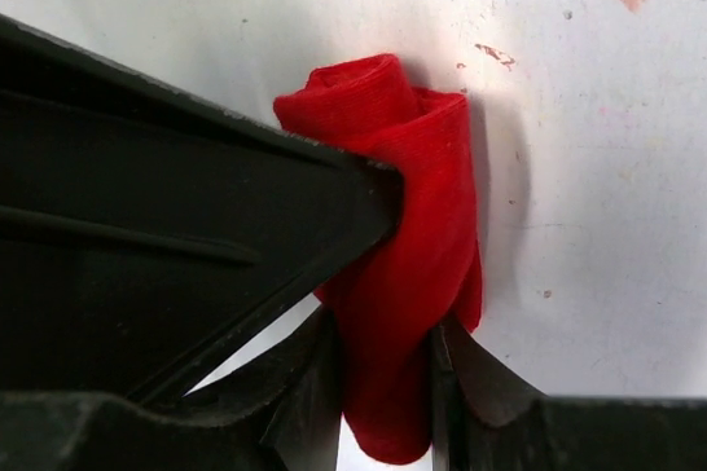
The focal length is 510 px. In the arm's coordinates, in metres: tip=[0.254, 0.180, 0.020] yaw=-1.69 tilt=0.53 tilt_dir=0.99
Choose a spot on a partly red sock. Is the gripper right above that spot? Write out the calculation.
Partly red sock: pixel (360, 108)
Spot straight below the gripper: (406, 282)
Gap right in the picture ≈ 0.001 m
Gap up in the picture ≈ 0.065 m
Picture right, in the arm's axes = (cos(yaw), sin(yaw)) = (cos(-1.69), sin(-1.69)) = (-0.119, -0.993)
Picture up, in the arm's axes = (-sin(yaw), cos(yaw)) = (0.993, -0.119)
Move = gap right × picture right + gap up × picture up = 0.001 × (-0.119, -0.993) + 0.065 × (0.993, -0.119) = (0.064, -0.009) m
Goal = tip + move = (0.254, 0.180) + (0.064, -0.009) = (0.318, 0.171) m
Distance to move = √(0.064² + (-0.009)²) = 0.065 m
Lined up (within 0.02 m)? 0.065 ≥ 0.02, so no
